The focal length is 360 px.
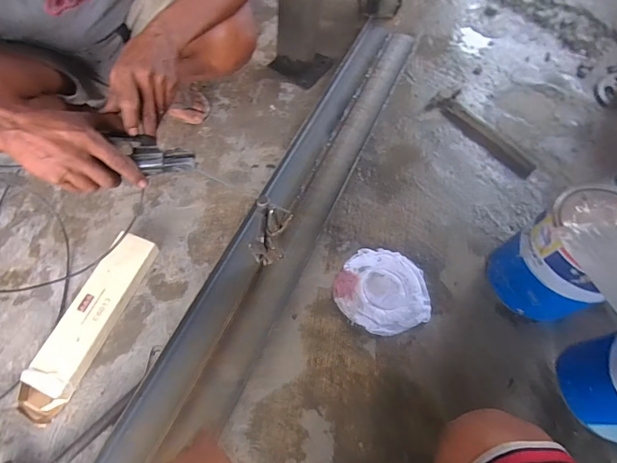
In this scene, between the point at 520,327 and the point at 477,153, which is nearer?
the point at 520,327

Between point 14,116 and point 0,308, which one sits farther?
point 0,308

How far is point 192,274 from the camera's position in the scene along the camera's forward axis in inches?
27.73

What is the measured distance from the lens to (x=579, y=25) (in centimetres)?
107.8

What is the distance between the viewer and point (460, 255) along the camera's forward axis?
766 millimetres

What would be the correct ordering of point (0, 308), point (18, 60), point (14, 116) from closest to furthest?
1. point (14, 116)
2. point (18, 60)
3. point (0, 308)

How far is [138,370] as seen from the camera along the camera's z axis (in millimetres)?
618

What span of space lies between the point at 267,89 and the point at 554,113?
0.703 m

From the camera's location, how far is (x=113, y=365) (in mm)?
616

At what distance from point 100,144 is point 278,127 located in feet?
1.729

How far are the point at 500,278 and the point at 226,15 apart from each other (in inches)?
25.82

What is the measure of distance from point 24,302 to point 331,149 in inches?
27.85

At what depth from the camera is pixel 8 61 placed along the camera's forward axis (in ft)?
1.573

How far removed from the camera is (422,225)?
2.609 feet

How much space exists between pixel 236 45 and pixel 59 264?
0.544 metres

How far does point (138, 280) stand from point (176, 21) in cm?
46.0

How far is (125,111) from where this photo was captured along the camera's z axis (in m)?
0.417

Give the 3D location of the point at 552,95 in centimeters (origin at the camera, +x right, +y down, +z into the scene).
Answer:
(60.3, -33.9, 97.3)

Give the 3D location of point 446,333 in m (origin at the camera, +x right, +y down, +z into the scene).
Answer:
(0.250, 0.187, 0.696)

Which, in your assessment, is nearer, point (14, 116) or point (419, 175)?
point (14, 116)

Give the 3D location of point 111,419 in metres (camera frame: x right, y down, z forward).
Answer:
(-0.323, 0.308, 0.561)

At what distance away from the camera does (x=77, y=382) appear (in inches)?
23.02

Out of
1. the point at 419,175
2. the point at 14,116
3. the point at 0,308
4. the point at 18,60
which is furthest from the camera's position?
the point at 419,175
